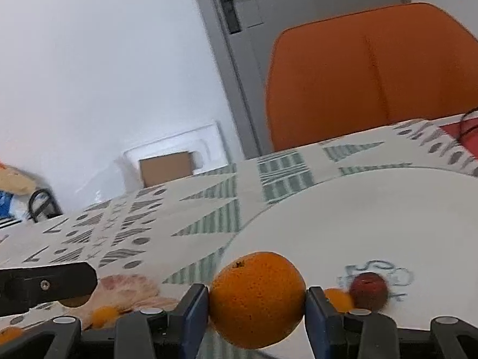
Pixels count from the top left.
Q: If the small red fruit at (x=369, y=290) stays put and the orange at (x=257, y=294) is nudged sideways toward it, is the orange at (x=257, y=294) nudged left or right?
A: Right.
Q: If you moved straight from the lens to each object at the same pace, which trip, to the small red fruit at (x=369, y=290) or the orange at (x=257, y=294), would be quicker?
A: The orange.
Q: Shifting the orange at (x=257, y=294) which way, right or left in the camera view, would widen the horizontal gap between it and the small red fruit at (x=369, y=290)?
A: Left.
